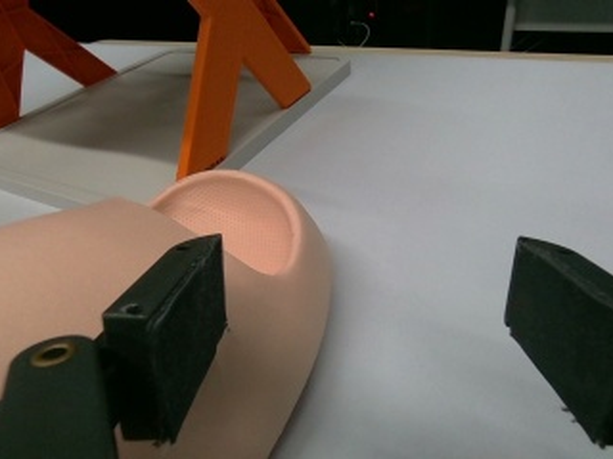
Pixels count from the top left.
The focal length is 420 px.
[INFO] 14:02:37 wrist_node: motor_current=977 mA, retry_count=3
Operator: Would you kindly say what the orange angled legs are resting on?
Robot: The orange legs are resting on a flat grey plate.
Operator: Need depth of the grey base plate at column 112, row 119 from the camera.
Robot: Measured from the camera, the grey base plate at column 112, row 119 is 34.9 cm away.
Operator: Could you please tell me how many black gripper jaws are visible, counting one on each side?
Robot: Two jaws.
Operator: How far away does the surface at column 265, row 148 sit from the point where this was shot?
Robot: In this image, the depth of the surface at column 265, row 148 is roughly 29.1 cm.
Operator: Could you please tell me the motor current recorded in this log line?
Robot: The recorded motor current is 977 mA.
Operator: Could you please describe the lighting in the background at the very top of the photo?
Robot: Very dark, mostly black.
